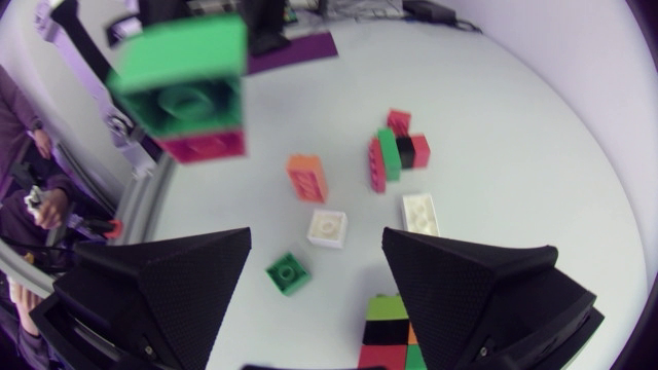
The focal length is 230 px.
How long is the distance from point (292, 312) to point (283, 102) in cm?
35.9

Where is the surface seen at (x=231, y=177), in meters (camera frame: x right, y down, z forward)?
(-0.129, 0.006, 0.326)

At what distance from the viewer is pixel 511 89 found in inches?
13.84

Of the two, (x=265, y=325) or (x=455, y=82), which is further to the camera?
(x=455, y=82)

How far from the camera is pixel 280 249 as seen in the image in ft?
0.80

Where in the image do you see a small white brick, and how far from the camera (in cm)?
(327, 228), 23.0 cm

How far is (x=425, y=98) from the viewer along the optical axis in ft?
1.20

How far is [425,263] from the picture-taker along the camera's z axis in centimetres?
7.4

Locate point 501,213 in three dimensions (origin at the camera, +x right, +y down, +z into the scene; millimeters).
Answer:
(214, 47, 213)

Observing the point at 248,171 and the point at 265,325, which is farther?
the point at 248,171

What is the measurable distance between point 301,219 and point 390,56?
443mm

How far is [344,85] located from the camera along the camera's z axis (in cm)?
42.8

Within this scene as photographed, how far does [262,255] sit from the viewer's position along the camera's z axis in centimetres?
24.1

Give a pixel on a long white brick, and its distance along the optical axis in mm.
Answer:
(422, 212), 219 mm

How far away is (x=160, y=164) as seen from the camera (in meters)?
0.33

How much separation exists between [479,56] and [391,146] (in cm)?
48.1

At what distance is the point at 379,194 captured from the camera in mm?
264

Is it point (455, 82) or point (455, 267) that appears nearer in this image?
point (455, 267)

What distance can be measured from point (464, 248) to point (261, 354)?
21.4cm
